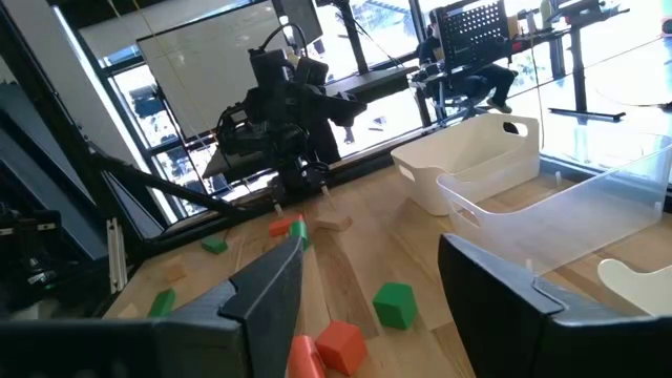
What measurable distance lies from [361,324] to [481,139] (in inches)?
16.43

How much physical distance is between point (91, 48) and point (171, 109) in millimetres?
951

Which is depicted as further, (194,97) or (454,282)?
(194,97)

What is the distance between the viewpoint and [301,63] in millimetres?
593

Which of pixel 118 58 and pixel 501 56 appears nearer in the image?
pixel 501 56

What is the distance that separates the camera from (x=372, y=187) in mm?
681

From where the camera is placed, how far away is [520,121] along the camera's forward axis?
1.689 ft

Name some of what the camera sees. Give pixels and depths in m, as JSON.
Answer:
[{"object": "green cube", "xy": [396, 302], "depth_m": 0.318}]

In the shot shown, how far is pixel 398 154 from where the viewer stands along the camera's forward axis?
0.584m

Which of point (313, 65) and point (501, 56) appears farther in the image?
point (501, 56)

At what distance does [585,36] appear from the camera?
8.972 feet

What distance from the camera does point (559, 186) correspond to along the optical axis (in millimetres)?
458

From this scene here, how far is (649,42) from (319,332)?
139.23 inches

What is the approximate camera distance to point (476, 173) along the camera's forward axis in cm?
47.0

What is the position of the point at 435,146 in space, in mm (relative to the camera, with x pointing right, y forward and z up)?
(164, 596, 76)

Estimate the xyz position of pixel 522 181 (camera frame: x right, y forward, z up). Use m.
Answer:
(0.264, 0.495, 0.013)

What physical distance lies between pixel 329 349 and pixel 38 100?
695 mm

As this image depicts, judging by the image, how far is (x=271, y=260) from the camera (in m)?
0.085
